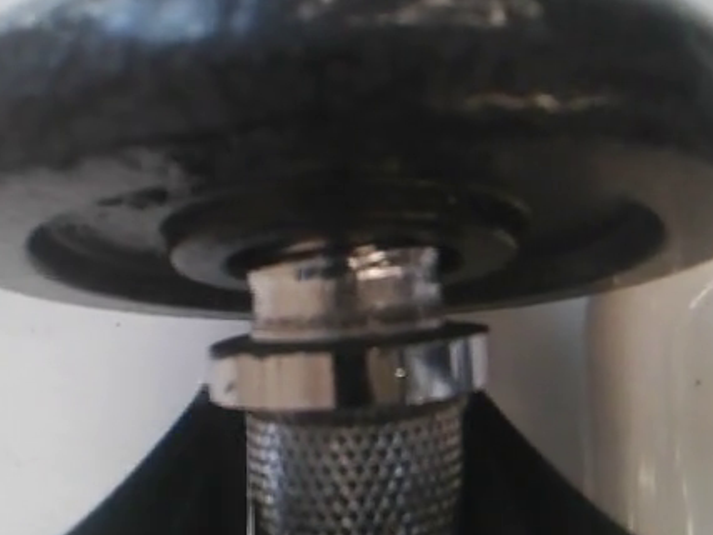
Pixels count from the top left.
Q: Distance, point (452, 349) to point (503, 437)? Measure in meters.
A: Approximately 0.023 meters
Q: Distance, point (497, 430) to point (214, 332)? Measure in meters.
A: Approximately 0.058 meters
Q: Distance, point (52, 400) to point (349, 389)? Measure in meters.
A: Approximately 0.085 meters
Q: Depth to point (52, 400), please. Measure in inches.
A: Approximately 5.6 inches
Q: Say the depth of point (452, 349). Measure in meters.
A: Approximately 0.080 meters
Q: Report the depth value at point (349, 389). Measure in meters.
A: Approximately 0.077 meters
